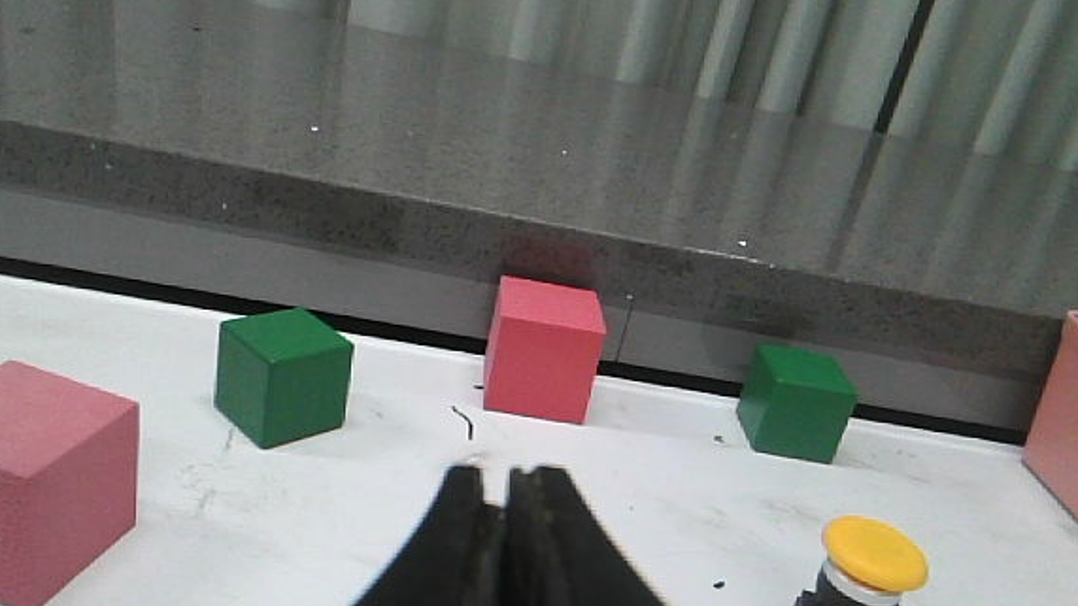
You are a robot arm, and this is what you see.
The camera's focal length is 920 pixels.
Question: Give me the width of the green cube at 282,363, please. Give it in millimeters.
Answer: 64 mm.

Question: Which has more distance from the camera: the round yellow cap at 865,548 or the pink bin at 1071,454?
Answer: The pink bin.

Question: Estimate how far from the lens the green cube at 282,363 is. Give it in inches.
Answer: 17 in.

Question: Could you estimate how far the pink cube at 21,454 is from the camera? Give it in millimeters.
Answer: 319 mm.

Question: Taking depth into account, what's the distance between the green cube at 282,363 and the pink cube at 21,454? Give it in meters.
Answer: 0.13 m.

